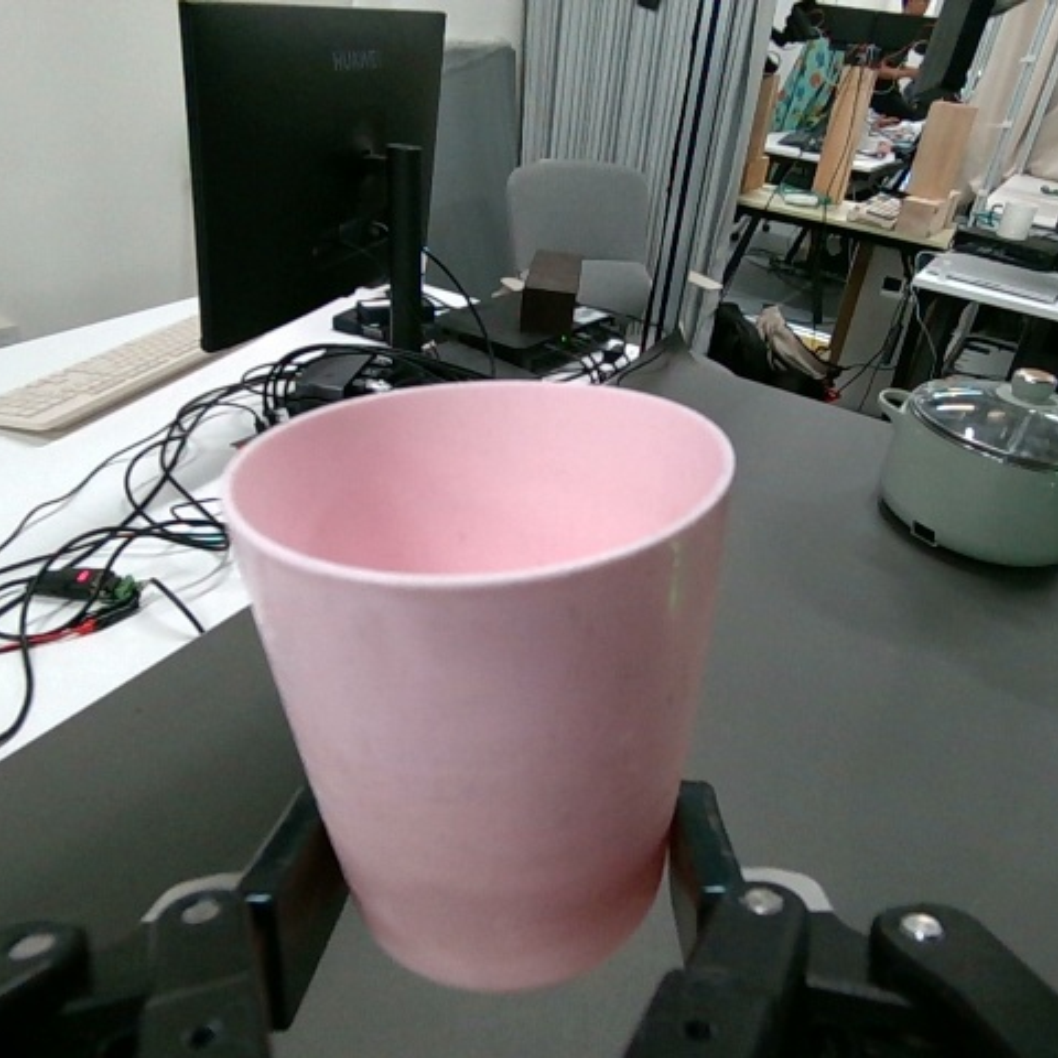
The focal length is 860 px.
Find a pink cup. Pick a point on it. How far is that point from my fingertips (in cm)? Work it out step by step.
Where the fingertips would meet: pixel (509, 861), depth ≈ 16.4 cm
Pink cup: pixel (435, 607), depth ≈ 8.8 cm
Ahead = object depth - fingertip depth = 8.8 - 16.4 = -7.6 cm
Right of the fingertips ≈ -0.3 cm
Down from the fingertips ≈ -5.5 cm
Total distance = √(ahead² + right² + down²) = √((-7.6)² + (-0.3)² + (-5.5)²) = 9.4 cm
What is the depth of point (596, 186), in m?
2.230
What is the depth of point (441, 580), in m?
0.087
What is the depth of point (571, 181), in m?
2.213
